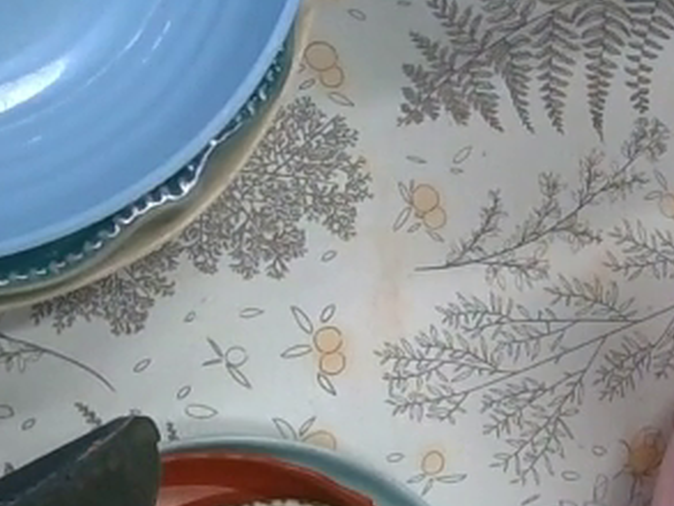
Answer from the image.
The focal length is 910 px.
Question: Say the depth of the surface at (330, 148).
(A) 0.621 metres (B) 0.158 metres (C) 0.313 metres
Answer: C

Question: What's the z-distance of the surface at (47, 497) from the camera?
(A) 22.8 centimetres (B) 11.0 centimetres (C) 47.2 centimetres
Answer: B

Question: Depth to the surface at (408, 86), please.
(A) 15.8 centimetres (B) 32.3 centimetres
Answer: B

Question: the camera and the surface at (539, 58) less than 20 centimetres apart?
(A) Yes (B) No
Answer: B

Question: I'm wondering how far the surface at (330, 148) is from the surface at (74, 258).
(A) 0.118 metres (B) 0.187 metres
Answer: A

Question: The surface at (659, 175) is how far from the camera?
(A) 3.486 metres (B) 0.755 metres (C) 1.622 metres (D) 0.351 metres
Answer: D

